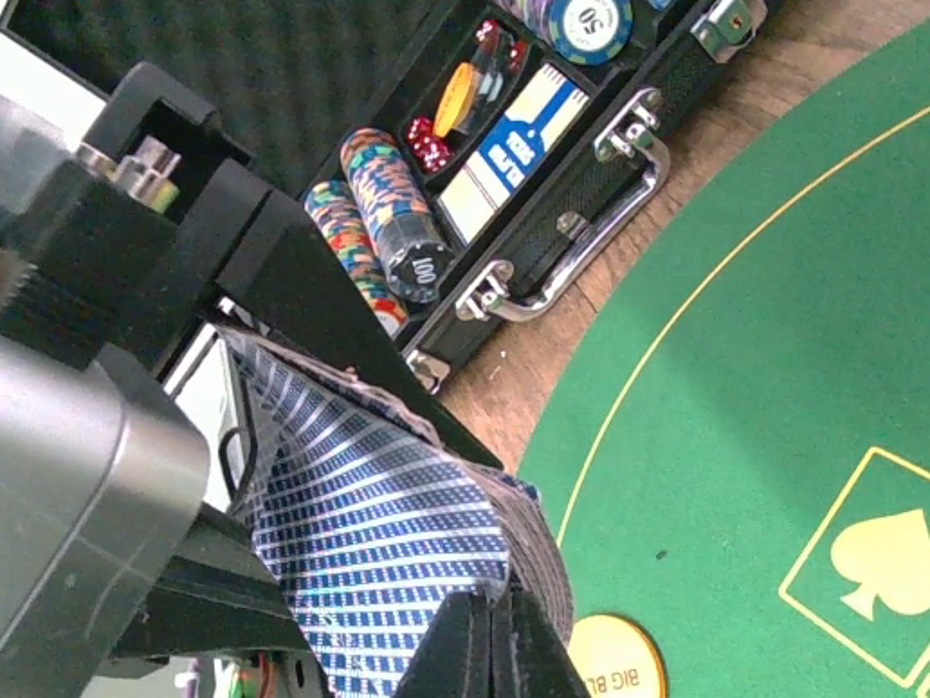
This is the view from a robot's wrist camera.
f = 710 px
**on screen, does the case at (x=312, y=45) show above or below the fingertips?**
above

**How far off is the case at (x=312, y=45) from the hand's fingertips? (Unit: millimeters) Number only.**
450

